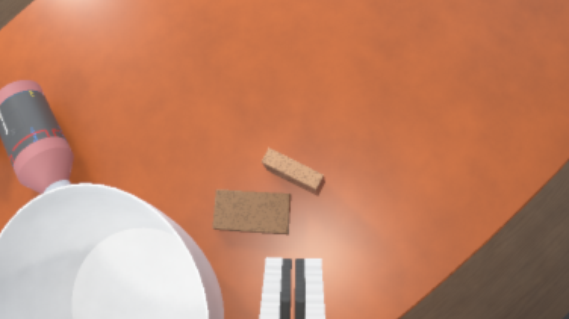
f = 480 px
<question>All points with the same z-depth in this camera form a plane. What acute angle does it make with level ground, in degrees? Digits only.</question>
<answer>15</answer>
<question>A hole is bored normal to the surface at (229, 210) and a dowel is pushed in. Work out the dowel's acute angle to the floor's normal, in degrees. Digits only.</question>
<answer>0</answer>
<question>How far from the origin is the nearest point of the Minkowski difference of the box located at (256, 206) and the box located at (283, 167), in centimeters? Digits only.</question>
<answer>1.0</answer>
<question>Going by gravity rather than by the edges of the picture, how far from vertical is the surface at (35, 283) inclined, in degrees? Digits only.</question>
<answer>11</answer>
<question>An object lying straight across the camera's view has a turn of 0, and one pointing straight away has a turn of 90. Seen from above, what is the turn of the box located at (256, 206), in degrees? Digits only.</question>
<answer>4</answer>
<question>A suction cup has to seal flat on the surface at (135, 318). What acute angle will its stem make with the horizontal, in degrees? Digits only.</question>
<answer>90</answer>
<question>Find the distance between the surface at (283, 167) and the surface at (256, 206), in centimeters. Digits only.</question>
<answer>4.8</answer>
